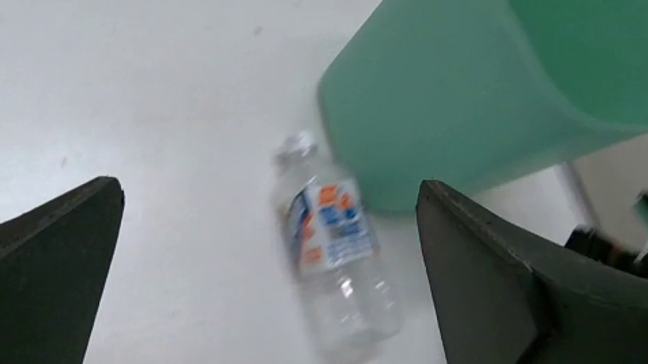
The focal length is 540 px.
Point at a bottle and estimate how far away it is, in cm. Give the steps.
Position in the image: (347, 296)
Endpoints: (295, 135), (364, 346)
Size in the image = sqrt((364 - 295)^2 + (346 - 135)^2) = 222 px
Real size ≈ 20.7 cm
Distance = focal length * real size / size in the image = 540 * 20.7 / 222 = 50.4 cm
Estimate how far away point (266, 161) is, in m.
0.528
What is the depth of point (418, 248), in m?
0.563
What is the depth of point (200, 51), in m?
0.546
